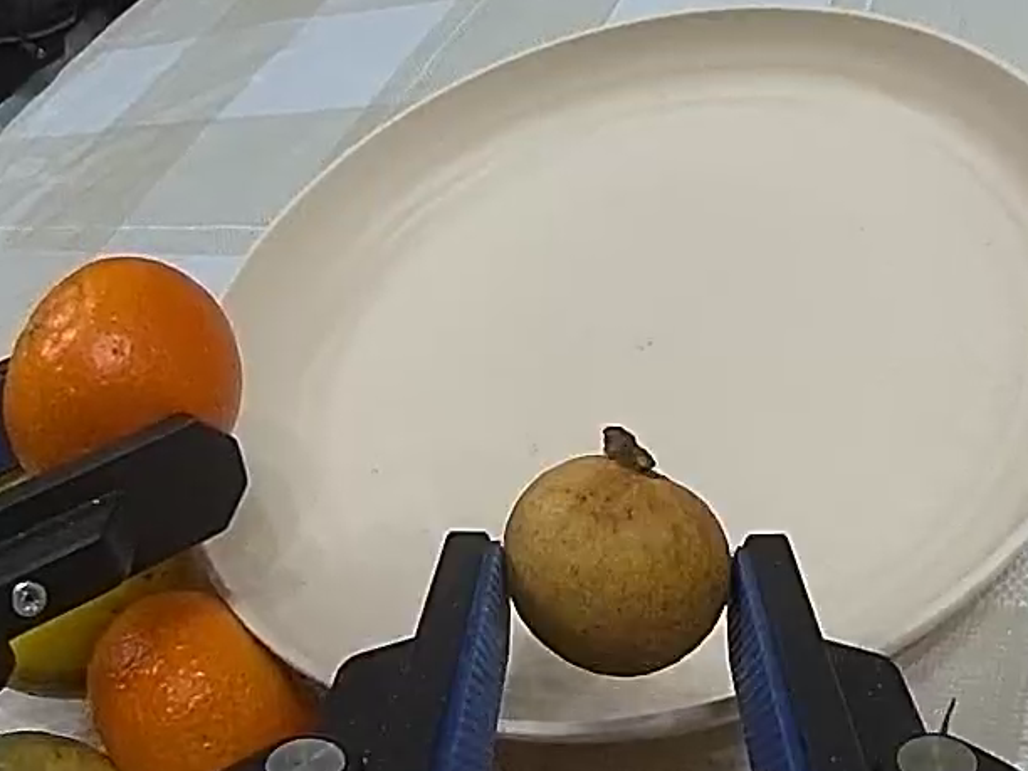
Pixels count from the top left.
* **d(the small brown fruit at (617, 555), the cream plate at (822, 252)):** 0.132 metres
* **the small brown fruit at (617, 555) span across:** 0.028 metres
